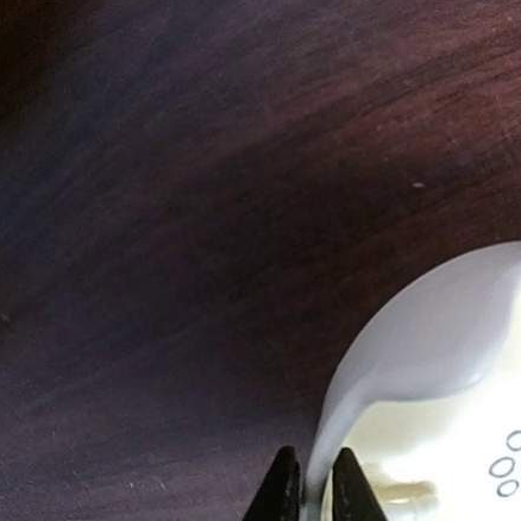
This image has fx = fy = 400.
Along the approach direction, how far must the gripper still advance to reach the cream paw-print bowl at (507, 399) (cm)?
0.9 cm
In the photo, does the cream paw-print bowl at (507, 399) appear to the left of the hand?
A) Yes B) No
B)
